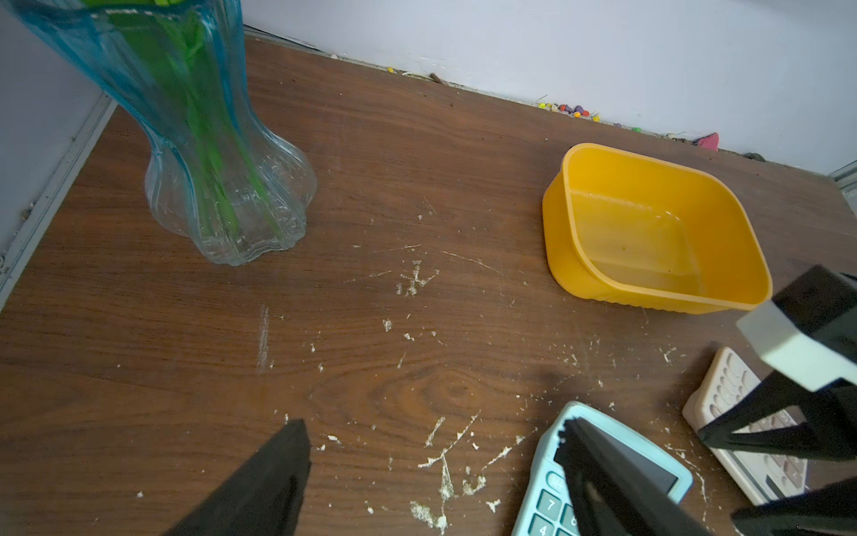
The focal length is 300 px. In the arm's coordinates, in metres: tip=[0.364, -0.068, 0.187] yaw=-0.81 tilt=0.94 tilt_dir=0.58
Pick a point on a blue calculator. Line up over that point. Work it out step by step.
Blue calculator: at (546, 516)
Where the gripper would land: (381, 425)
Gap right in the image ≈ 0.130 m
Gap up in the image ≈ -0.062 m
Image right, in the arm's axes = (cos(yaw), sin(yaw)) = (cos(-0.81), sin(-0.81)) = (0.689, -0.724)
Image up, in the arm's axes = (-sin(yaw), cos(yaw)) = (0.724, 0.689)
Move = gap right · image right + gap up · image up = 0.130 · (0.689, -0.724) + (-0.062) · (0.724, 0.689) = (0.045, -0.137) m
Target = tip + move = (0.364, -0.068) + (0.045, -0.137) = (0.409, -0.205) m
Distance to move = √(0.045² + (-0.137)²) = 0.144 m
Already lined up (within 0.02 m)? 0.144 ≥ 0.02, so no
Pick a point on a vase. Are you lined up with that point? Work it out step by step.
Vase: at (230, 181)
Where the gripper would land: (381, 425)
Gap right in the image ≈ -0.117 m
Gap up in the image ≈ 0.137 m
Image right, in the arm's axes = (cos(yaw), sin(yaw)) = (cos(-0.81), sin(-0.81)) = (0.689, -0.724)
Image up, in the arm's axes = (-sin(yaw), cos(yaw)) = (0.724, 0.689)
Move = gap right · image right + gap up · image up = -0.117 · (0.689, -0.724) + 0.137 · (0.724, 0.689) = (0.019, 0.179) m
Target = tip + move = (0.364, -0.068) + (0.019, 0.179) = (0.383, 0.111) m
Distance to move = √(0.019² + 0.179²) = 0.180 m
Lined up (within 0.02 m)? 0.180 ≥ 0.02, so no
